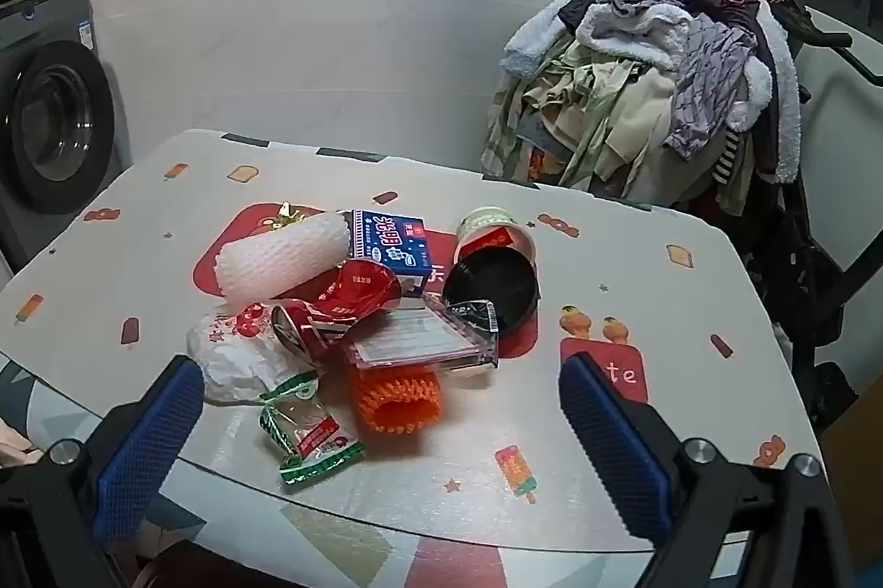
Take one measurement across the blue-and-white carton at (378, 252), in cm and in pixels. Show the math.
Physical size ≈ 8.1 cm
Edges: (350, 252), (429, 254)
Size in the image = √((429 - 350)² + (254 - 252)²) = 79 px
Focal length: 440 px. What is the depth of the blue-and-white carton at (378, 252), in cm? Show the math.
Distance = focal length × physical size / size in the image = 440 × 8.1 / 79 = 45.1 cm
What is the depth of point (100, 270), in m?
0.465
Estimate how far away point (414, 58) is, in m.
1.214
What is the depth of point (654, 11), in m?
0.709
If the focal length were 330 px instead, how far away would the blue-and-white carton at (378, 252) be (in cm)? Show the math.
Distance = focal length × physical size / size in the image = 330 × 8.1 / 79 = 33.8 cm
